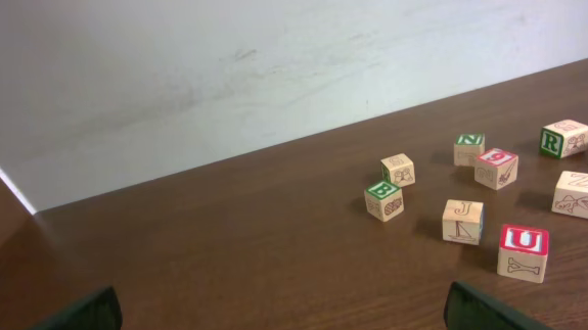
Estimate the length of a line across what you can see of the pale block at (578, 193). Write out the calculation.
True size ≈ 4.0 cm
Opposite edges: (574, 216), (583, 173)
Apparent size = √((583 − 574)² + (216 − 173)²) = 44 px
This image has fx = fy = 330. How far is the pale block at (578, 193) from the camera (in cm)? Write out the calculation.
Distance from the camera = focal length × true size / apparent size = 330 × 4.0 / 44 = 30.0 cm
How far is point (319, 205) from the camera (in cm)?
42.8
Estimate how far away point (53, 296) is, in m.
0.420
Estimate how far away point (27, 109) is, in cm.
57.5
